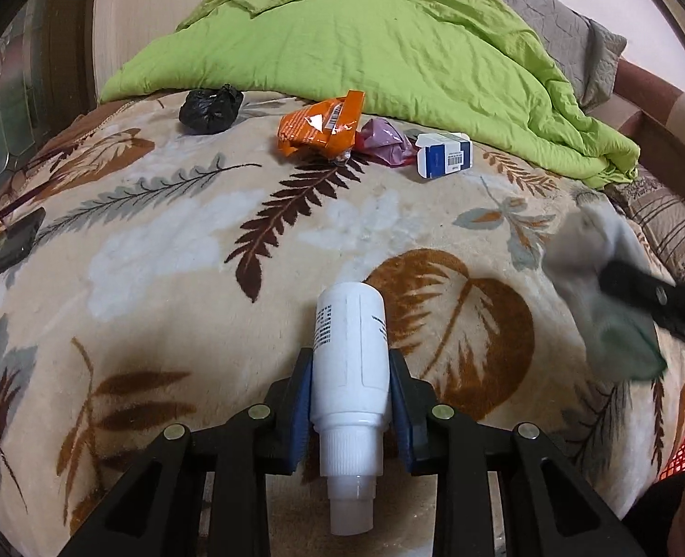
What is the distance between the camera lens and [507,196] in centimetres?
29.4

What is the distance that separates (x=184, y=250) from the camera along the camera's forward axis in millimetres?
153

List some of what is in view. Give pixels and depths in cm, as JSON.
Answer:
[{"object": "purple wrapper", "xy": [385, 142], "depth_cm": 26.2}, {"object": "black crumpled bag", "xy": [210, 108], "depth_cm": 26.3}, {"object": "white plastic bottle", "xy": [350, 360], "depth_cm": 9.6}, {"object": "green duvet", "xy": [377, 48], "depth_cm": 40.0}, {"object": "orange wrapper", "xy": [322, 125], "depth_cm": 21.5}, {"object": "leaf-patterned blanket", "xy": [167, 234], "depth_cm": 16.1}]

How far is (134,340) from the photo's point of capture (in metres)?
0.108

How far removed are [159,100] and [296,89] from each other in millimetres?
253

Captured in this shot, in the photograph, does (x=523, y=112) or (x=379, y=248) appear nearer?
(x=379, y=248)

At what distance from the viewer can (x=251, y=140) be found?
24.1 cm

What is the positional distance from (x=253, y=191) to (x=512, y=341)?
0.673 feet

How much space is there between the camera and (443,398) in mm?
118

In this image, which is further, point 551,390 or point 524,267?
point 524,267

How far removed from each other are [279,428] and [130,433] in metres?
0.073

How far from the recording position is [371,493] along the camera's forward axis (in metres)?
0.076

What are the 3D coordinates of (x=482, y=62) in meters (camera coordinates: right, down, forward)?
(0.311, -0.492, 0.453)

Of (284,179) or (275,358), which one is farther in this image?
(284,179)

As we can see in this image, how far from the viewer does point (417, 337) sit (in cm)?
14.0

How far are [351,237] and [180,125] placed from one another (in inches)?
11.53

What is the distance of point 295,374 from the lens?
99 millimetres

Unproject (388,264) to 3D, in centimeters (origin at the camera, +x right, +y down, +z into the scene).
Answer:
(2.9, -0.9, 17.7)
